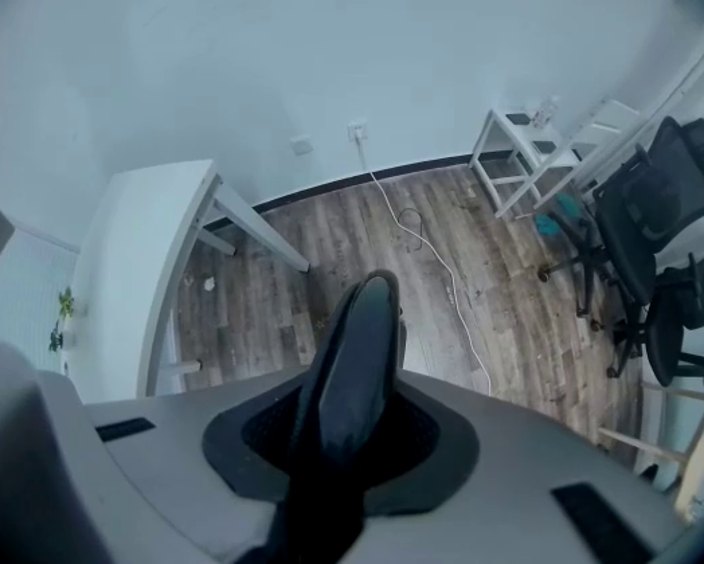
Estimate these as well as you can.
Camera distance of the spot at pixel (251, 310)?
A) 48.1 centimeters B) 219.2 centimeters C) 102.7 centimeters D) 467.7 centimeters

C

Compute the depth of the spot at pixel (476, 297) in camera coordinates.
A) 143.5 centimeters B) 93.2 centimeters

B

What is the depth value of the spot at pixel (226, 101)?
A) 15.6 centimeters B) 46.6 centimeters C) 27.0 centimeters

B

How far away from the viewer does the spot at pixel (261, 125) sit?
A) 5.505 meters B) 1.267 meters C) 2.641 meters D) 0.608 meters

D

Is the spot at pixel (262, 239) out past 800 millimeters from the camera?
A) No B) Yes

A

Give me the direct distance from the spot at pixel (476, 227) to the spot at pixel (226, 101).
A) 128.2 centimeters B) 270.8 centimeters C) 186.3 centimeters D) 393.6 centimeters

A

